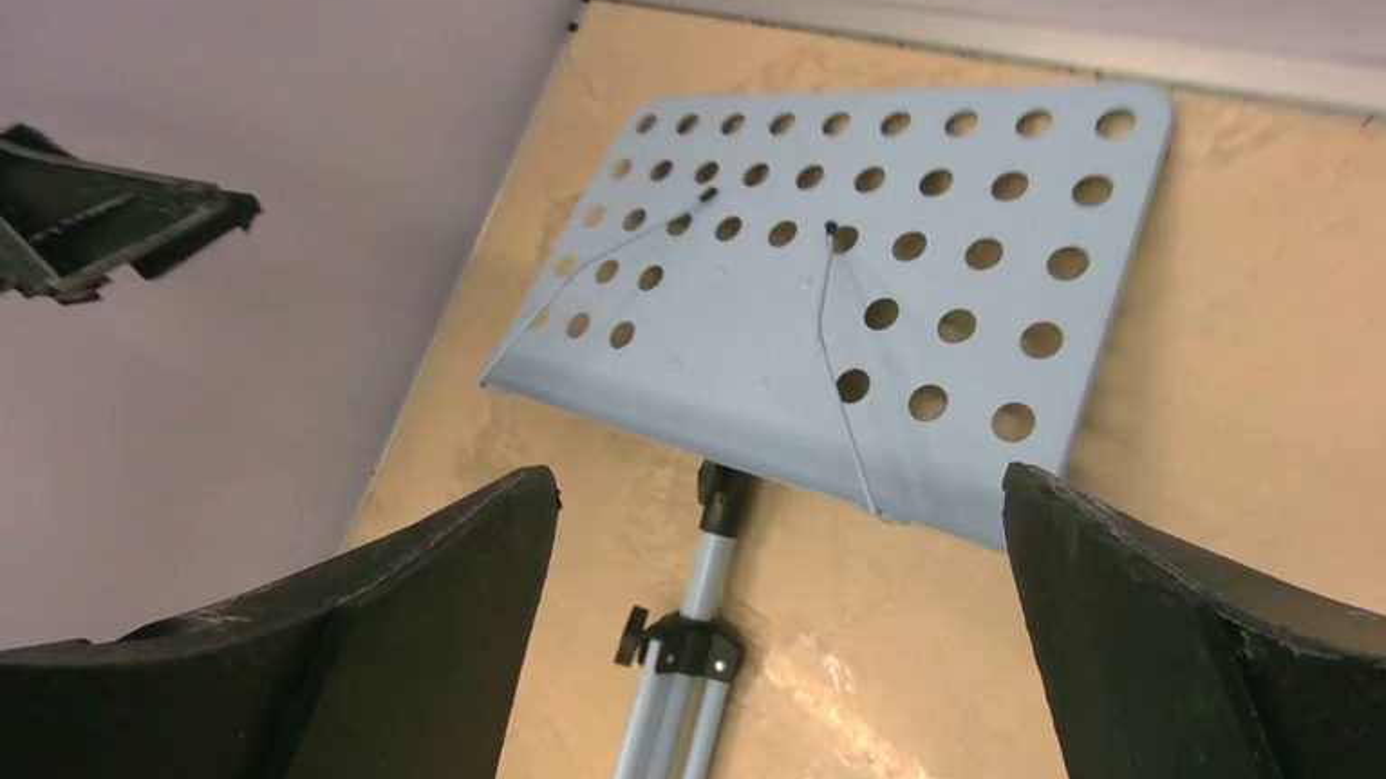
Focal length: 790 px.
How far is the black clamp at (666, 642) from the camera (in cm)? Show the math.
True size ~ 7.5 cm
Edges: (621, 634), (744, 657)
Size in the image = sqrt((744 - 621)**2 + (657 - 634)**2) = 125 px
Distance = focal length * true size / size in the image = 790 * 7.5 / 125 = 47.4 cm
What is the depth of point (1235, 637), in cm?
7.4
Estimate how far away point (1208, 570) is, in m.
0.093
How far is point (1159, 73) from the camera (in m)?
0.410
